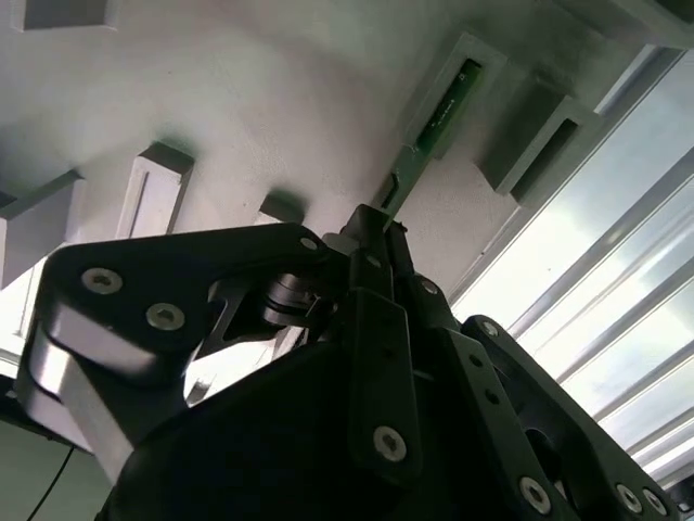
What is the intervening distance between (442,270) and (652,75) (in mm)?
102

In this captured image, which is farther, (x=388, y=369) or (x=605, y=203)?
(x=605, y=203)

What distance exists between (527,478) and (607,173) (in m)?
0.14

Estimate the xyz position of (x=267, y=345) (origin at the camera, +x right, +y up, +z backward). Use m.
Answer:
(-0.041, -0.046, -0.223)

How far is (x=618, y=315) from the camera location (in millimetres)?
201

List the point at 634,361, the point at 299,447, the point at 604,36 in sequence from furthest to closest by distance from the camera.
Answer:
the point at 634,361, the point at 604,36, the point at 299,447

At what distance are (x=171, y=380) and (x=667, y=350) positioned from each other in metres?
0.24

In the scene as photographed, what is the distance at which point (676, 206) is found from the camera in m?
0.17

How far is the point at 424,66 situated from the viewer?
0.468 feet

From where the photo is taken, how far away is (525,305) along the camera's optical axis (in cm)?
20.2

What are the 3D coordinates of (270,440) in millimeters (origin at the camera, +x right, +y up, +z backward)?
(-11, -28, -66)

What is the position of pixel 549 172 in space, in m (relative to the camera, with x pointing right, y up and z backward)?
(0.065, 0.027, -0.137)

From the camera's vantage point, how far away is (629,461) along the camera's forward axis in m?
0.09

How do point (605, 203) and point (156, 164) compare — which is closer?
point (156, 164)

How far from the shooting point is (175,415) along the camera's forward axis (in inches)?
2.73

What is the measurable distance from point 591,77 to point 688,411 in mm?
201

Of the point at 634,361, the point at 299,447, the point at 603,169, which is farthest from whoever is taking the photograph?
the point at 634,361

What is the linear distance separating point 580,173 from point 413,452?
0.14m

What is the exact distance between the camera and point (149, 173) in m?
0.15

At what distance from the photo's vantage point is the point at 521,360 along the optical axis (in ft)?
0.37

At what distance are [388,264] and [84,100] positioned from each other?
125 mm

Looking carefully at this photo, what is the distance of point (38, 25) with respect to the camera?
11.2cm

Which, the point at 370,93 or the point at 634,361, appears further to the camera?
the point at 634,361
